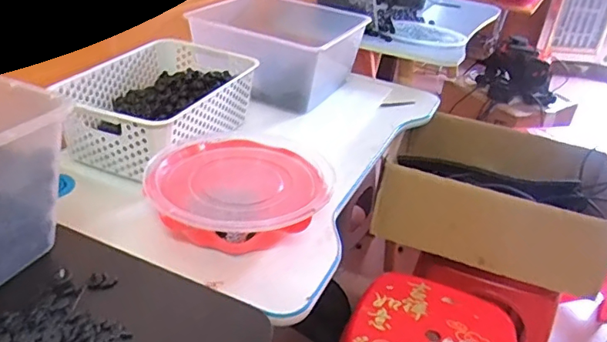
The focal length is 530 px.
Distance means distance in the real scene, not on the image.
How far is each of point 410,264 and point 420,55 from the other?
1.882 ft

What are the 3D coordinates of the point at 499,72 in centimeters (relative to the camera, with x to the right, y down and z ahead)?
(65.3, -32.7, 175.1)

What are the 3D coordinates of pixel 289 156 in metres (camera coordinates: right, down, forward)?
(-0.020, -0.020, 0.737)

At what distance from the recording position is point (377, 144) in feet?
3.109

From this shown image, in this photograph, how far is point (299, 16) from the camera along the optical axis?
3.969ft

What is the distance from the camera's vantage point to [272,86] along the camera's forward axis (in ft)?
3.333

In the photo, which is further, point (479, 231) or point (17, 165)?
point (479, 231)

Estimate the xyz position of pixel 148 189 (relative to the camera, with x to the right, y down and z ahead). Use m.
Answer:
(-0.188, 0.023, 0.637)

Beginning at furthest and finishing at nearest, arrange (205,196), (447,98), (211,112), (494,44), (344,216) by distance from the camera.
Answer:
(494,44), (447,98), (344,216), (211,112), (205,196)

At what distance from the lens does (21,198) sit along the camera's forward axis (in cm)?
43.0

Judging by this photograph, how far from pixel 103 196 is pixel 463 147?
0.825 m

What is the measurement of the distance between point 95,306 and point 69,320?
0.96 inches

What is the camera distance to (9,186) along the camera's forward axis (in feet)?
1.364

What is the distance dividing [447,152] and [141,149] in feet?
2.570

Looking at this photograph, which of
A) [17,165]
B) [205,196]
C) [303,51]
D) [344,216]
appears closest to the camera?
[17,165]

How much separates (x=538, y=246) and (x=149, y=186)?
68.9cm

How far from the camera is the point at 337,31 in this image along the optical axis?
119.4 cm

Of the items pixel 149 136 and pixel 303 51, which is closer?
pixel 149 136

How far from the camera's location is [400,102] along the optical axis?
112.4 cm

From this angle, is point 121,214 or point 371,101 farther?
point 371,101

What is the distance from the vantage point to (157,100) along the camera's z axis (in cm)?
83.4

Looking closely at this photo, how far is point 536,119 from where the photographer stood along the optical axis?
65.12 inches

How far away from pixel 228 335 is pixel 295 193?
0.887 ft
